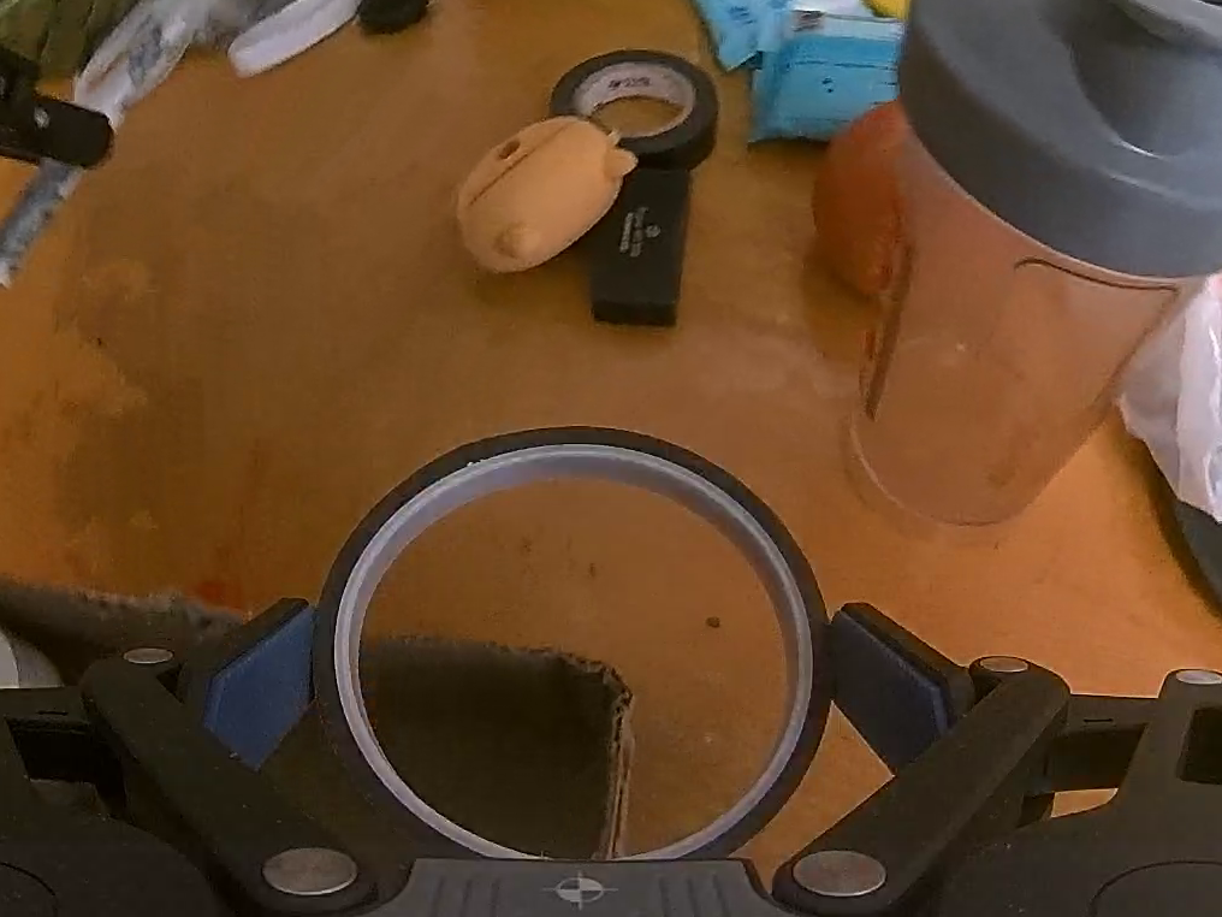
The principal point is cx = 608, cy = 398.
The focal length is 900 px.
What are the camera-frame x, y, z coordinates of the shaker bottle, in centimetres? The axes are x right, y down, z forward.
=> (8.6, -3.1, 14.4)
